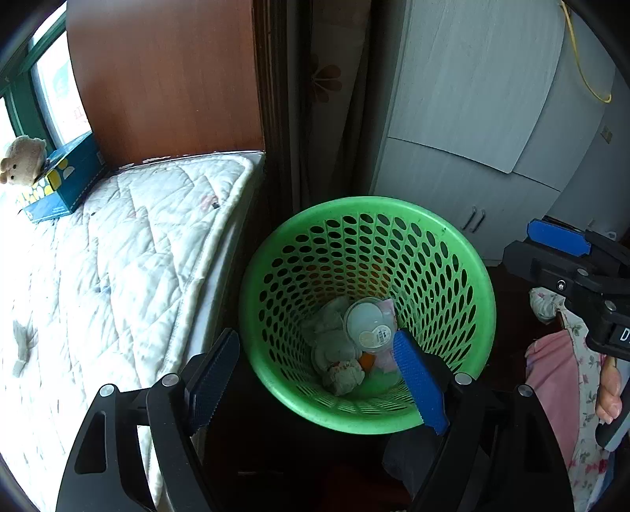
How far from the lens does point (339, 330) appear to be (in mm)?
422

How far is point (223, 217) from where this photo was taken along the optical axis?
0.685 ft

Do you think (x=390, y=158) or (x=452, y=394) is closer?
(x=452, y=394)

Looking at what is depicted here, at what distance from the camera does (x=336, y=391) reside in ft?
1.13

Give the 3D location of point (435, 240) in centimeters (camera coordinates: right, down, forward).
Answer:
(15.5, -3.6, 28.3)

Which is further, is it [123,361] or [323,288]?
[323,288]

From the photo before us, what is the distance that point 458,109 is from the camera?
361 mm

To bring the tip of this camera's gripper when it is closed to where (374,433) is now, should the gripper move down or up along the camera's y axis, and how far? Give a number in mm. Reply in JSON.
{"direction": "down", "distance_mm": 97}

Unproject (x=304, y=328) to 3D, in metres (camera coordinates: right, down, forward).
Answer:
(-0.017, 0.102, 0.403)

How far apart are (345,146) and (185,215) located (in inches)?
21.33

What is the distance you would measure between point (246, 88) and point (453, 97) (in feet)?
1.34

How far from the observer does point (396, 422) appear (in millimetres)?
158

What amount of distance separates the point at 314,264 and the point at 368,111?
1.450 feet

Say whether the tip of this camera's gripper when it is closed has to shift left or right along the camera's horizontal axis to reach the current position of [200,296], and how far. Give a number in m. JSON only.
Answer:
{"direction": "left", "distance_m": 0.090}

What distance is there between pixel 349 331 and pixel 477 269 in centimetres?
24.1

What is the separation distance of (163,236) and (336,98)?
1.614 feet

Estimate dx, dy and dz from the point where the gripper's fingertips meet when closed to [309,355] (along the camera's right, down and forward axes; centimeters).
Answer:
(-0.8, 12.1, 28.8)

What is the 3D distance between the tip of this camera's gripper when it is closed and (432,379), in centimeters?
7.2

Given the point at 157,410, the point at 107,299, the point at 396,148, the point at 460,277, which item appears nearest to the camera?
the point at 157,410

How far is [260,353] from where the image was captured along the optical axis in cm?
20.4

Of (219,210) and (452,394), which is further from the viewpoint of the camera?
(219,210)

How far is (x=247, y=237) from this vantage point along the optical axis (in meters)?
0.25

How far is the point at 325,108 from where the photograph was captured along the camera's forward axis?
49.3 centimetres

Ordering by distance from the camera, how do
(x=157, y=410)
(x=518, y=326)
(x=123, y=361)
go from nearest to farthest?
(x=157, y=410), (x=123, y=361), (x=518, y=326)

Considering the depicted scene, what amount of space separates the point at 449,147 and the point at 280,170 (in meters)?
0.40

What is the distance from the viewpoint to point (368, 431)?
15.8 centimetres

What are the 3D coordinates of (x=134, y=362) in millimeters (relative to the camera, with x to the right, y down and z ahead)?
(-136, 71, 135)
